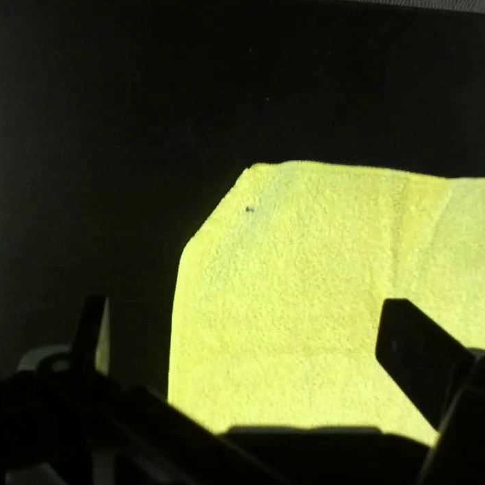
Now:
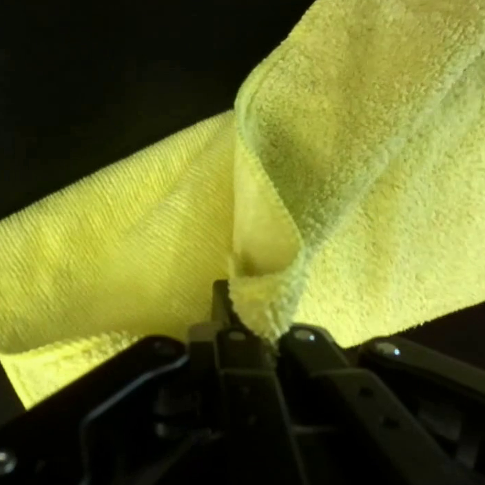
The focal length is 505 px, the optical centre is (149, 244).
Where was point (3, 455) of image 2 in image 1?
on the gripper
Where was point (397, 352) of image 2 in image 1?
on the gripper
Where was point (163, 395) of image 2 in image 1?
on the gripper
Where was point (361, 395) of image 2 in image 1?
on the gripper
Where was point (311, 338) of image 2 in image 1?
on the gripper
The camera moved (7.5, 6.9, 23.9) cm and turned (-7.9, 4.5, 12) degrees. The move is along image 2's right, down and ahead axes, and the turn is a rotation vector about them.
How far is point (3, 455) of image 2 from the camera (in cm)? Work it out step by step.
Same point in image 1: it moves with the camera, so can't triangulate
Estimated depth: about 8.6 cm
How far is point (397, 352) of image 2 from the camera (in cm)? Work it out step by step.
Same point in image 1: it moves with the camera, so can't triangulate
Estimated depth: about 11.8 cm
